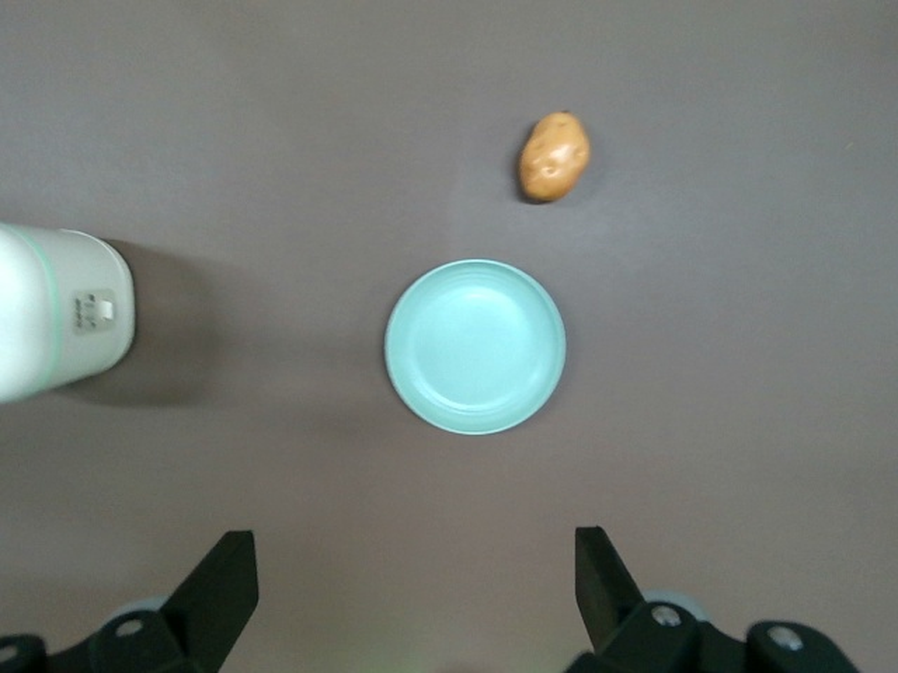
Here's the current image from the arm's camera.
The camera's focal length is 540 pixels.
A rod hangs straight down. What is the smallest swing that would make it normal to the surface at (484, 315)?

1°

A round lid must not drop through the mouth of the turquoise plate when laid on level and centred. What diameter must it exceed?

18.5 centimeters

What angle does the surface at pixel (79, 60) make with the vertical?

90°

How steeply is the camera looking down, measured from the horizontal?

82°

